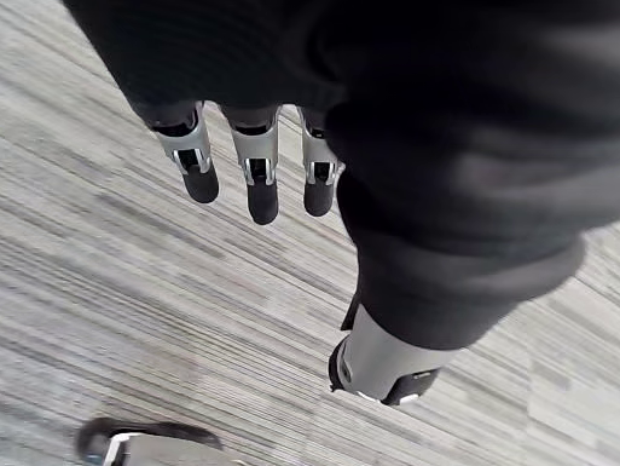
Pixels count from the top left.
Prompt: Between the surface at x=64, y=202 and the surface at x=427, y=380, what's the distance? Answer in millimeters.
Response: 581 mm

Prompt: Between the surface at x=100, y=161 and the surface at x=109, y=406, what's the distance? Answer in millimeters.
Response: 360 mm

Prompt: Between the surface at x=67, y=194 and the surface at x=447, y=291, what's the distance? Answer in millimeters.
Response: 605 mm

